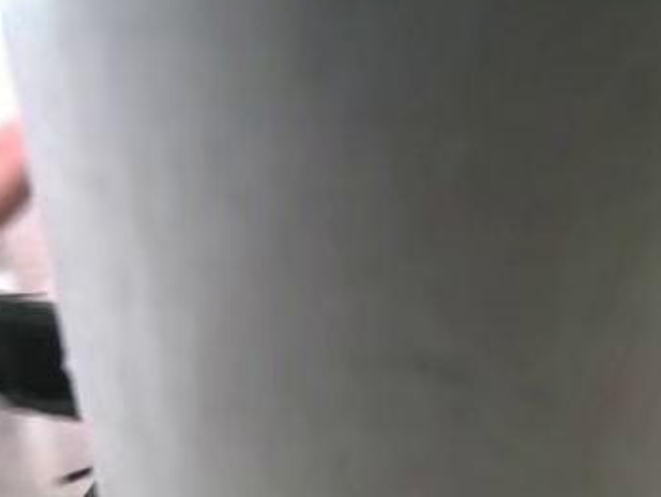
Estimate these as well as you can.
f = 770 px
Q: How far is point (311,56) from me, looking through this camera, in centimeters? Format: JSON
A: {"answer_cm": 3.9}
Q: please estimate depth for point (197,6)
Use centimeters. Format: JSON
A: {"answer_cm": 4.0}
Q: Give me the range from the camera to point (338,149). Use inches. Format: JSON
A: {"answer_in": 1.6}
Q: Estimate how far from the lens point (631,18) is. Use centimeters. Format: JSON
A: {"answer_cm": 3.8}
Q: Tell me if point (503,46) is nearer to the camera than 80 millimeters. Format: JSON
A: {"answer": true}
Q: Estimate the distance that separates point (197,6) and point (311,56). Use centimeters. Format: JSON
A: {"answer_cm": 0.7}
